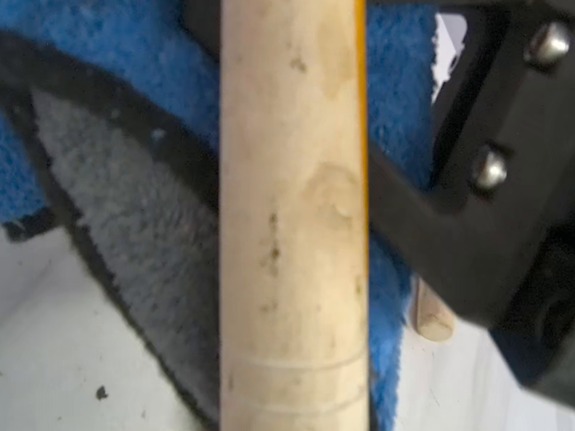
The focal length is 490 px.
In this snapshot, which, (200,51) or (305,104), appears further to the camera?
(200,51)

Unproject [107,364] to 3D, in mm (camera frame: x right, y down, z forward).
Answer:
(-64, 49, 178)

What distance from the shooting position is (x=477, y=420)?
346 mm

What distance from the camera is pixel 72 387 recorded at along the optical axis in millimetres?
168

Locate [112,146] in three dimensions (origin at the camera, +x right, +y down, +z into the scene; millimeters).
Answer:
(-31, -12, 89)

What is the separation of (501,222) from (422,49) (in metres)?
0.035

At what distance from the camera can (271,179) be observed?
73mm

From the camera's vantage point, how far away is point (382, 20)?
9.0 centimetres

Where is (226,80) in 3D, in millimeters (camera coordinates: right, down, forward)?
(-9, -20, 77)

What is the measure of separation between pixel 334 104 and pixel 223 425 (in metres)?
0.049

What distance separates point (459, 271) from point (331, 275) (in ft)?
0.088

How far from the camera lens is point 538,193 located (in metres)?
0.078

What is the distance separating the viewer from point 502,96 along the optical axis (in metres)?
0.082

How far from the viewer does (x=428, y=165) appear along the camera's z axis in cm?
10.1

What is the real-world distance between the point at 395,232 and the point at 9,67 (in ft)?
0.241

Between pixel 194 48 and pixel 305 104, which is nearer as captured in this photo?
pixel 305 104

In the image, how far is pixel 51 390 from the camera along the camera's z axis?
6.42 inches

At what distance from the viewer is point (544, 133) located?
7.7cm

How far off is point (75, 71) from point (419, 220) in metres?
0.066

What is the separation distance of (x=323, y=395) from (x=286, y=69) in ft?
0.150
